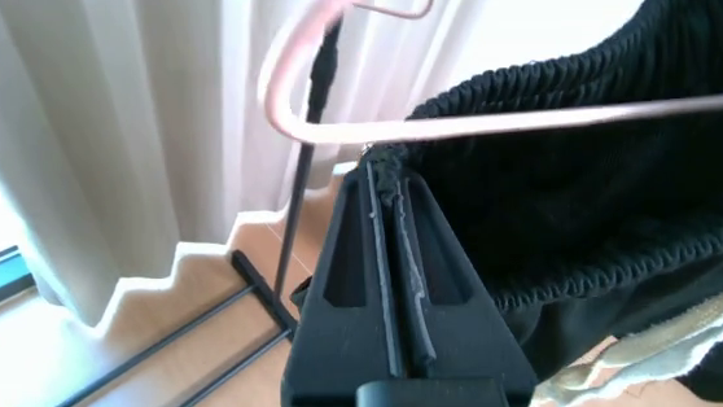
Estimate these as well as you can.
Measured from the camera, pixel (148, 189) is 88 centimeters away.
Going straight from pixel (148, 189) to pixel (135, 228) covers 11 centimeters.
The camera is separated from pixel (135, 228) by 94 centimeters.
Looking at pixel (93, 38) and pixel (112, 327), the one further back is pixel (112, 327).
Between pixel (64, 163) and pixel (420, 71), the greater distance from the camera belongs to pixel (420, 71).
The straight-line distance between pixel (420, 71) and pixel (64, 163) is 117 centimeters.
In camera coordinates, pixel (44, 91) has a depth of 65 centimeters.
